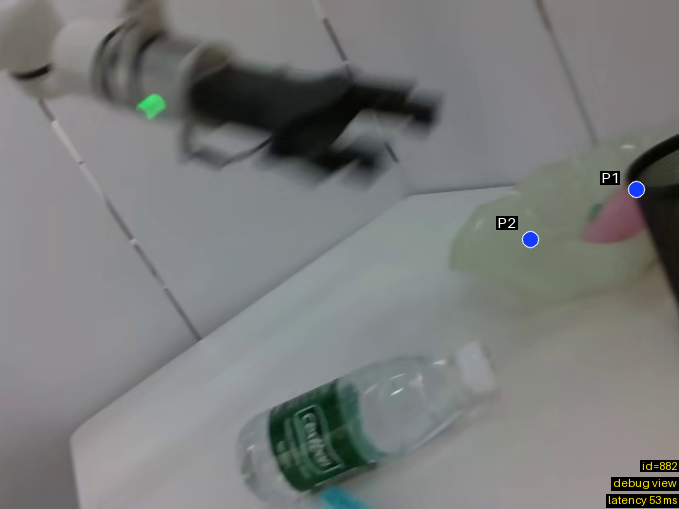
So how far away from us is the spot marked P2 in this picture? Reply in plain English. The spot marked P2 appears at a camera distance of 23.1 in.
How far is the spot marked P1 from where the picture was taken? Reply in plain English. The image puts the spot marked P1 at a depth of 13.6 in.
